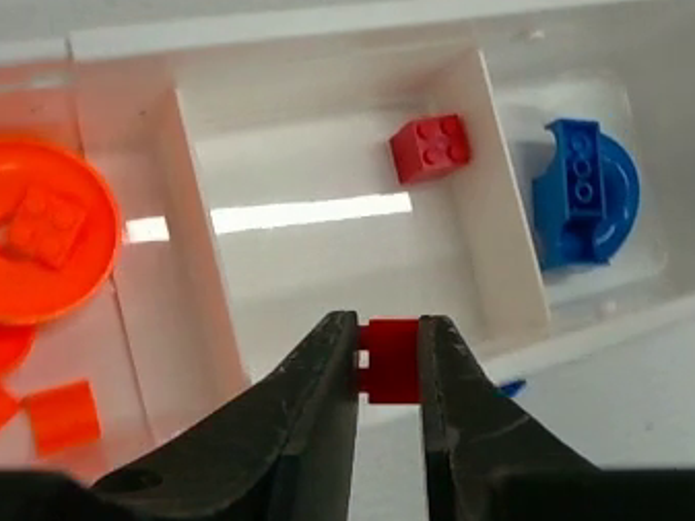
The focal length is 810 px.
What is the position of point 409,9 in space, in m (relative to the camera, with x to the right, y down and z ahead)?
(0.016, -0.064, 0.203)

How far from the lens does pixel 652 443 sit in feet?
0.92

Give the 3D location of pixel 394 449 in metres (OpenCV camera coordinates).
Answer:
(0.015, 0.059, 0.252)

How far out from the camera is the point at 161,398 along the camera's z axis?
0.23 m

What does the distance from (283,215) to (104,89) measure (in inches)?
2.69

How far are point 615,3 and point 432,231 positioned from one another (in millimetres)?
89

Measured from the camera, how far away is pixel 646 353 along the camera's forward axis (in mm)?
283

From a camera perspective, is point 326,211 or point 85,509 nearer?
point 85,509

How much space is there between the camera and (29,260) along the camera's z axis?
0.21 m

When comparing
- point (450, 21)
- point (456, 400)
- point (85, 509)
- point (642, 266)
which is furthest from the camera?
point (642, 266)

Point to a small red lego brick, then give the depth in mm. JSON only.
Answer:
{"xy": [386, 353], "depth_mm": 149}

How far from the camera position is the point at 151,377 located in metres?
0.23

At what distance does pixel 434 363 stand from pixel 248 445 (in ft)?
0.12

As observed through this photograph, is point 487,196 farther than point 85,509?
Yes

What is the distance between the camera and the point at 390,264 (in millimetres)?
254

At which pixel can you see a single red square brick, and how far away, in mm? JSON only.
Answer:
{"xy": [429, 147], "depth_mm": 240}

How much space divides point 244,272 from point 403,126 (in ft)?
0.23

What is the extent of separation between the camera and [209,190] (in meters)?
0.24

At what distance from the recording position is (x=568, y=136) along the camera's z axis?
0.26 m
